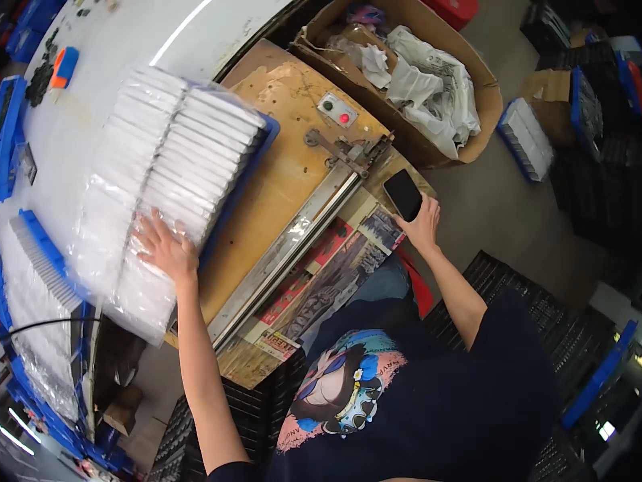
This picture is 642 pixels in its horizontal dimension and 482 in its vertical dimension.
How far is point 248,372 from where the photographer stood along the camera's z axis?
2.463ft

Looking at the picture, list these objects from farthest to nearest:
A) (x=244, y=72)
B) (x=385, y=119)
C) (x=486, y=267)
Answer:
(x=486, y=267) > (x=385, y=119) > (x=244, y=72)

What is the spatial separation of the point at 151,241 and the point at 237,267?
0.239m

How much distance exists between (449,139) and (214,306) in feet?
2.801

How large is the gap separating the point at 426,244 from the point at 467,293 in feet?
0.549

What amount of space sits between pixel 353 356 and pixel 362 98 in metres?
0.565

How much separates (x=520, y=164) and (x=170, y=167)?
2160 millimetres

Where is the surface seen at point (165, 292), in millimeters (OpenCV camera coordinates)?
(-326, 112, 439)

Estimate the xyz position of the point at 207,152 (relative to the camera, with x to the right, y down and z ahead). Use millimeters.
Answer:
(-194, -151, 372)

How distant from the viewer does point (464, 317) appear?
0.375 meters

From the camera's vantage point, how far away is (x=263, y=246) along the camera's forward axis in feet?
1.927

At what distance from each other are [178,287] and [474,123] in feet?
2.887

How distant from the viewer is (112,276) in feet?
1.298

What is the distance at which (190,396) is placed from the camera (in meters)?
0.295

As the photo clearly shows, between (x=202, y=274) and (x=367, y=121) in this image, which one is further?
(x=202, y=274)

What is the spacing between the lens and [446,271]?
45.2 centimetres

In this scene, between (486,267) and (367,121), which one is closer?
(367,121)

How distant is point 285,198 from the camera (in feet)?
1.841

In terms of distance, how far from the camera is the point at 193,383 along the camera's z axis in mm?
308

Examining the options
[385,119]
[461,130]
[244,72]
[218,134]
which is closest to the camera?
[218,134]

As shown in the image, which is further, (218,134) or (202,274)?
(202,274)

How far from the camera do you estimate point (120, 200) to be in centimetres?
36.7

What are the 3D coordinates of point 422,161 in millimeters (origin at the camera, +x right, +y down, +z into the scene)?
(313, -241, 688)
